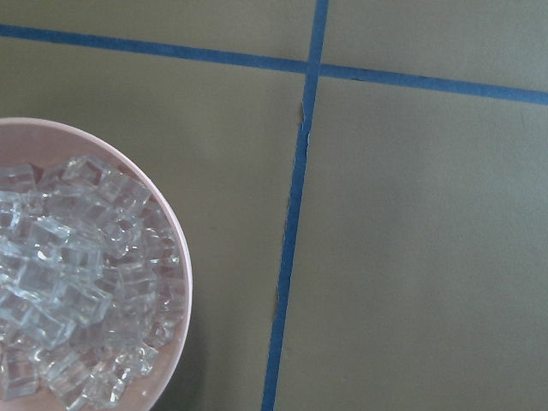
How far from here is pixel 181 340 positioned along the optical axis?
0.223m

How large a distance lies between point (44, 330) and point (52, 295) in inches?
0.98

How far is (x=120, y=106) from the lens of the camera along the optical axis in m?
0.325

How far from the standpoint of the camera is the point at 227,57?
1.063 ft

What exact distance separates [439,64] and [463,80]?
0.90 inches

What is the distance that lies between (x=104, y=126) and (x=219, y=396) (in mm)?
239

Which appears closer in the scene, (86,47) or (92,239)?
(92,239)

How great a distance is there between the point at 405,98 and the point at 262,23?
13.1 cm

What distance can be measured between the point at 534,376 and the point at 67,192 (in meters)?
0.381

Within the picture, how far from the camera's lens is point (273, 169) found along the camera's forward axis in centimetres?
32.1

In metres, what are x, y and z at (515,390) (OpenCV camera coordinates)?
(0.191, 0.149, 0.313)

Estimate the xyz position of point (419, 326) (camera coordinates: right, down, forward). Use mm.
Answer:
(115, 98, 316)

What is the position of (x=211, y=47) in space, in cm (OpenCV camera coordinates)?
(-5.2, -12.9, 32.5)

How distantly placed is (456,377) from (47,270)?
316 mm

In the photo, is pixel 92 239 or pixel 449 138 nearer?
pixel 92 239

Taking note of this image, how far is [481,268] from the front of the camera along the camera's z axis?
31.6 centimetres

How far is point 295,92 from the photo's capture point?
1.057 feet

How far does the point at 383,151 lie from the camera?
0.320m

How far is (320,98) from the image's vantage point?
0.322 m

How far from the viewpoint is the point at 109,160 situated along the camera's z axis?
246mm
